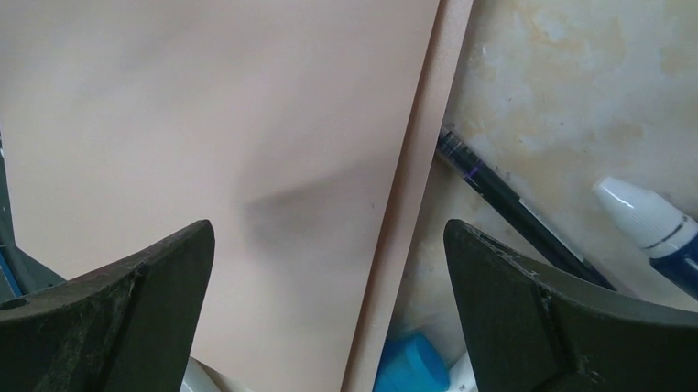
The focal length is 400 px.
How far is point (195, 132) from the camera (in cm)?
18.9
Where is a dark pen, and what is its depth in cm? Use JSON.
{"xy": [518, 214], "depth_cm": 14.3}
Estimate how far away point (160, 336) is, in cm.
10.2
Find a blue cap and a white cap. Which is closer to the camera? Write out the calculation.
Blue cap: at (409, 361), depth ≈ 16.7 cm
White cap: at (665, 236), depth ≈ 11.9 cm
Compare the depths: 11.9 < 16.7
Closer: white cap
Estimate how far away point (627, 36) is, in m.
0.123
